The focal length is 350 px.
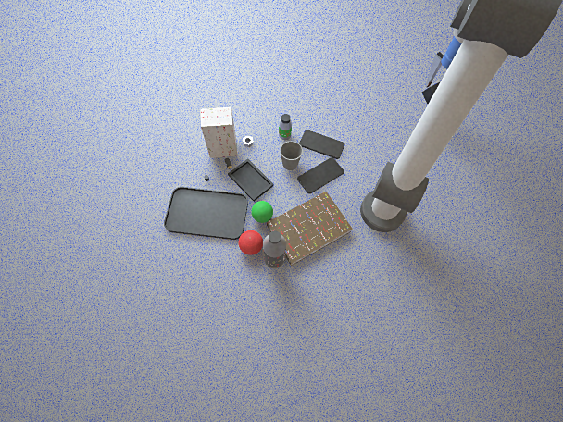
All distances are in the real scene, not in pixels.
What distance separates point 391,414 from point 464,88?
782 mm

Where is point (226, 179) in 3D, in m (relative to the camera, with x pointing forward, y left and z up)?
(1.146, 0.179, 0.104)

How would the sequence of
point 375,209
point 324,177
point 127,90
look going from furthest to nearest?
point 127,90
point 324,177
point 375,209

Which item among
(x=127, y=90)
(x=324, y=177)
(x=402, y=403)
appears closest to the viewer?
(x=402, y=403)

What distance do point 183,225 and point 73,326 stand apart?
0.391 m

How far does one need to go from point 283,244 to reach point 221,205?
0.296 meters

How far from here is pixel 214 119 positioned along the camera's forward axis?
103.3 centimetres

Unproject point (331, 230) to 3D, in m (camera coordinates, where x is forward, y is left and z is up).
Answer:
(1.052, -0.151, -0.060)

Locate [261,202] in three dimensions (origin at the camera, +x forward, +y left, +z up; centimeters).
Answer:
(105.0, 5.9, 2.6)

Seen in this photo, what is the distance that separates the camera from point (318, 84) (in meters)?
1.319

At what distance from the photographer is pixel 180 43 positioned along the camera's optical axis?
4.544 ft

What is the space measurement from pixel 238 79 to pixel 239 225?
1.943 feet

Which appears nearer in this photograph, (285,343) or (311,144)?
(285,343)

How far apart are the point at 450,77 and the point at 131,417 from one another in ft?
3.453

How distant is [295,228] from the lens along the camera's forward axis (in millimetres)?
1053

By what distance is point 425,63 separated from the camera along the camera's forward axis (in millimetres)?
1378

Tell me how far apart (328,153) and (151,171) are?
23.13 inches

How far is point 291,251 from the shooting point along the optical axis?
1023mm

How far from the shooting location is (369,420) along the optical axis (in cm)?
88.1

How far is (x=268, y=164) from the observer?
117.3cm

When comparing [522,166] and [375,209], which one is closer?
[375,209]

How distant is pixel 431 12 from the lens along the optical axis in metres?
1.500
